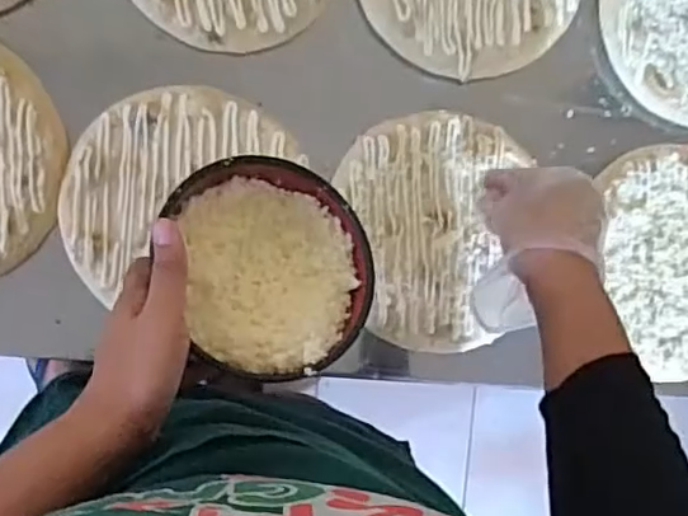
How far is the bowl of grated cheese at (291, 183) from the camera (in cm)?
49.5
